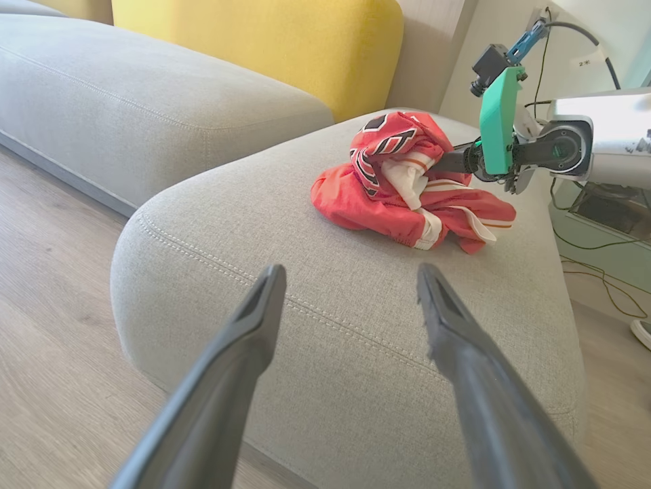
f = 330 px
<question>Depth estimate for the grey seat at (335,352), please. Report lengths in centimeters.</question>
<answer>About 29.9 cm.</answer>
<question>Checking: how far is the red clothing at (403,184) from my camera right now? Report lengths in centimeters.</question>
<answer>About 33.3 cm.</answer>
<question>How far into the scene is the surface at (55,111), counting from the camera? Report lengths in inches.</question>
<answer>About 30.0 in.</answer>
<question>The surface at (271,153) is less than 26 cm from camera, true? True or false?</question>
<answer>False.</answer>
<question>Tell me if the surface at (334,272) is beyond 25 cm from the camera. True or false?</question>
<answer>True.</answer>
